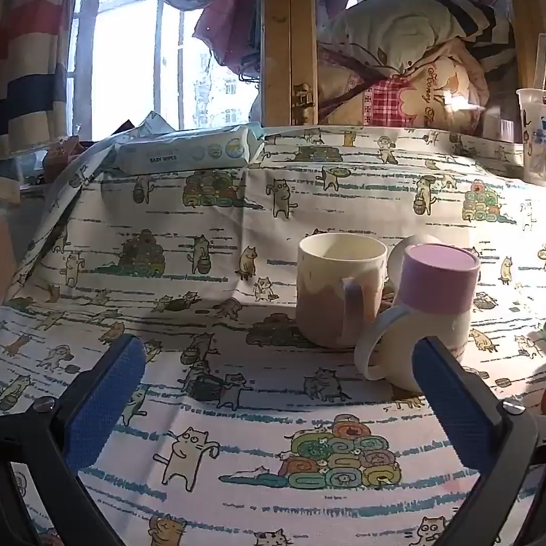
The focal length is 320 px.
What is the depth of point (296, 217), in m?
0.42
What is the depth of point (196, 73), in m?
1.59
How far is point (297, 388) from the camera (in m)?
0.23
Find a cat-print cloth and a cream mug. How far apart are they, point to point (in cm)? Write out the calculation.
Cat-print cloth: pixel (253, 451), depth ≈ 17.5 cm
Cream mug: pixel (339, 281), depth ≈ 25.4 cm
Difference in the image plane ≈ 12.4 cm
Depth difference = 25.4 - 17.5 = 7.9 cm
Total distance = sqrt(difference in the image plane^2 + depth difference^2) = sqrt(12.4^2 + 7.9^2) = 14.7 cm
